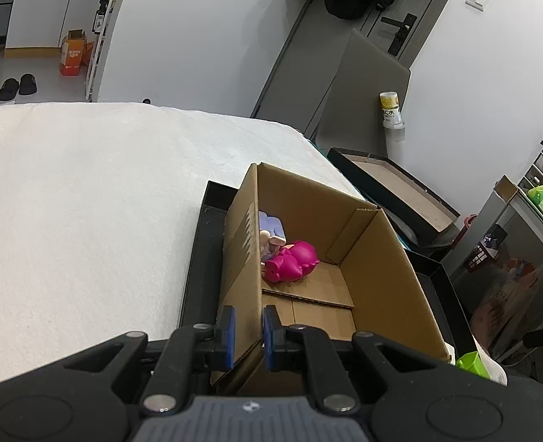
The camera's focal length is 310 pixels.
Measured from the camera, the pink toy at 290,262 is 29.0 cm away.
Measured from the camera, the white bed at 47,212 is 26.0 cm away.
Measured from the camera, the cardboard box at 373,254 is 31.6 cm away.
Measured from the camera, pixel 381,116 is 98.3 cm away.
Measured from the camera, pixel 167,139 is 47.2 cm away.
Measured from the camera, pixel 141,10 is 105.3 cm away.
